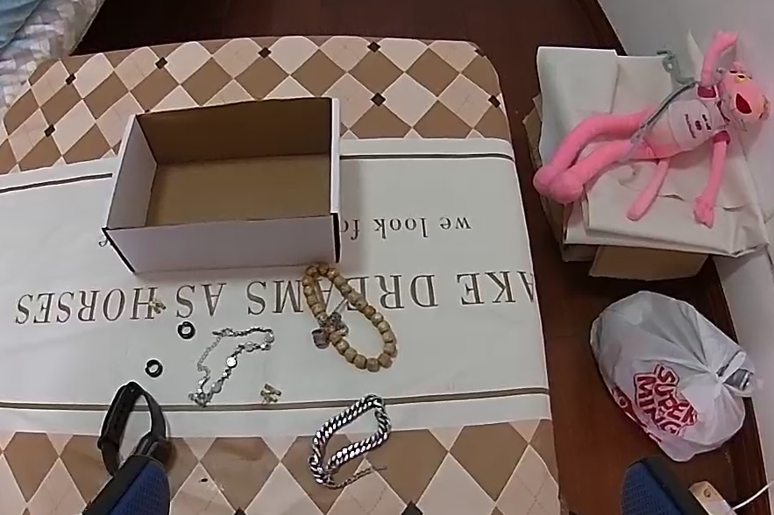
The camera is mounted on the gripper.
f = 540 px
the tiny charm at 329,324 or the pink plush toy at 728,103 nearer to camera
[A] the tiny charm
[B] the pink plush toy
A
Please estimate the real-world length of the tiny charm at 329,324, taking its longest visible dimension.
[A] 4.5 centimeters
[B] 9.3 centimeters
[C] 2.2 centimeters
B
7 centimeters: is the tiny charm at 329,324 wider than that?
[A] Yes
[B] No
B
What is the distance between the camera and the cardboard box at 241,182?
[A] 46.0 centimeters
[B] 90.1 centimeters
A
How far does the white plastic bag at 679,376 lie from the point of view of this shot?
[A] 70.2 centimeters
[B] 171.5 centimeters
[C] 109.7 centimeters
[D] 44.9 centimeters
A
